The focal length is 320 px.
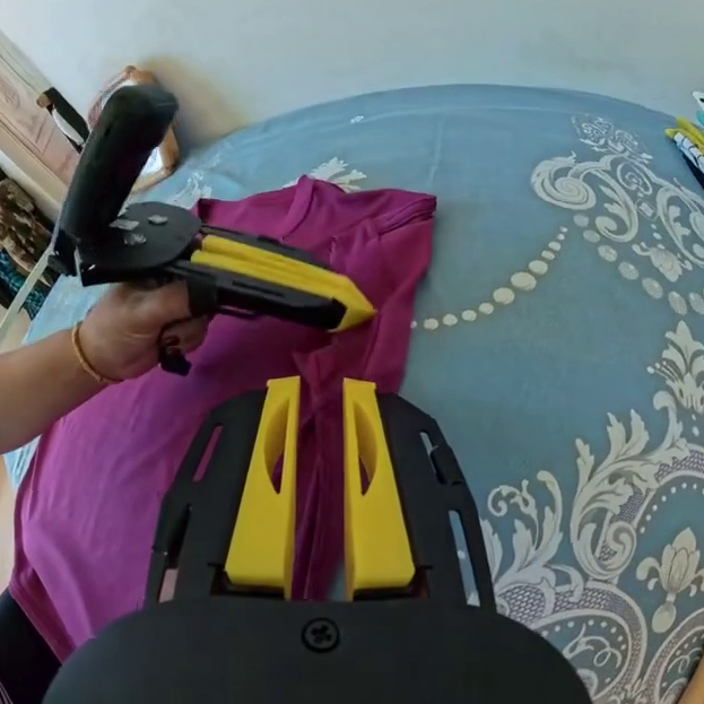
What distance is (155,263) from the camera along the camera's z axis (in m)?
0.151

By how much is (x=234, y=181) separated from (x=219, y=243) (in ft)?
1.374

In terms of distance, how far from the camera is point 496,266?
243mm

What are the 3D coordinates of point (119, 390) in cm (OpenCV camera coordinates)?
(-29.0, 4.1, 32.8)

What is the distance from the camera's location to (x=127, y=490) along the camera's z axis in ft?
0.802

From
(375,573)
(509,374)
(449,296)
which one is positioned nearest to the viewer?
(375,573)

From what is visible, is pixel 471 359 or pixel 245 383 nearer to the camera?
pixel 471 359

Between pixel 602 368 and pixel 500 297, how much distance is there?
0.090 meters

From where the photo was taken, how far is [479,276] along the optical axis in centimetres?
24.3

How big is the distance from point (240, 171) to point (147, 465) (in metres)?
0.522

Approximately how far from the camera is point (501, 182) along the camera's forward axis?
11.51 inches

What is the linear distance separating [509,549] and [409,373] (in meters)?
0.129

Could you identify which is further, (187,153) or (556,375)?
(187,153)

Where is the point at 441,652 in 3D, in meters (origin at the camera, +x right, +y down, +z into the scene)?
(0.017, 0.049, 0.037)

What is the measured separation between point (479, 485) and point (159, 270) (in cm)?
21.9

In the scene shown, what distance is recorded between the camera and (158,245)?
0.160 m

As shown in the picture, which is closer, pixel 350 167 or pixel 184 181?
pixel 350 167

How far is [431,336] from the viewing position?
0.229 metres

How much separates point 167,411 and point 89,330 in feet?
0.412

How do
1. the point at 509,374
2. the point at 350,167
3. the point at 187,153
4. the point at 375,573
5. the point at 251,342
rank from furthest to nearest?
the point at 187,153
the point at 350,167
the point at 251,342
the point at 509,374
the point at 375,573

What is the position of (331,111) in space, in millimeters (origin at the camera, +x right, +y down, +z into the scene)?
(-27, -473, 532)

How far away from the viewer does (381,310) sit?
24.5cm

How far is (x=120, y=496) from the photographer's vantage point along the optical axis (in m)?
0.244
